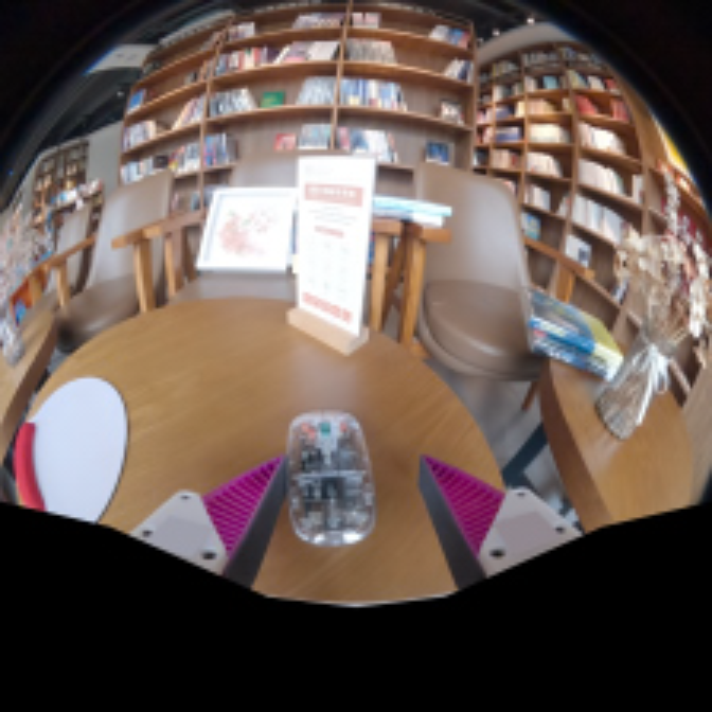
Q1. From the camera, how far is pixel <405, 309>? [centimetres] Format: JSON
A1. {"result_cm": 69.9}

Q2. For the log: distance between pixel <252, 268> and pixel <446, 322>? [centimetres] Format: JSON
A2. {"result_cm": 57.2}

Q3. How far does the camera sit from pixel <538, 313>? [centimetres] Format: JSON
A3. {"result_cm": 39.1}

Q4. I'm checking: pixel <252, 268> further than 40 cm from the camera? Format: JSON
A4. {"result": true}

